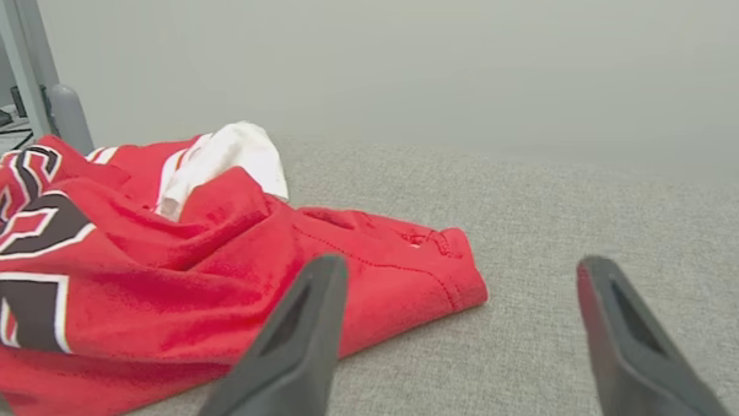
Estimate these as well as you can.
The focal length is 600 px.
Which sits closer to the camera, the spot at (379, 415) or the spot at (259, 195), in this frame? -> spot at (379, 415)
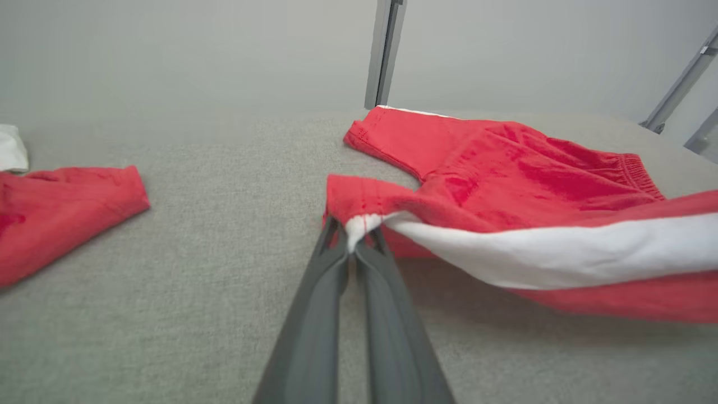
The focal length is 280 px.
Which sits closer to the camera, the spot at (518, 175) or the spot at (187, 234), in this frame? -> spot at (187, 234)
